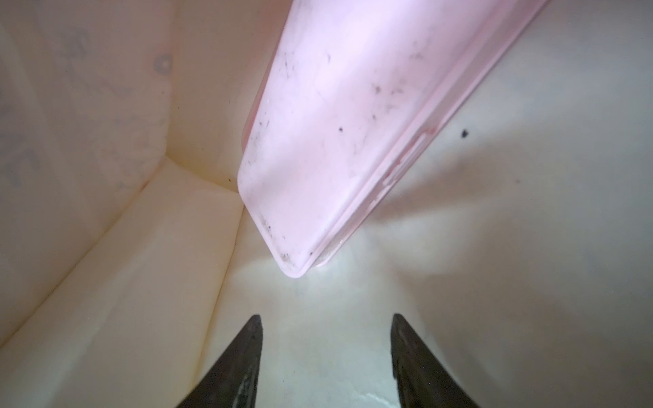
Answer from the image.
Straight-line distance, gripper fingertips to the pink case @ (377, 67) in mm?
101 mm
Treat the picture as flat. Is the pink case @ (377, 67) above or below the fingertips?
above
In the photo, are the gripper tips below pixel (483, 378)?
no
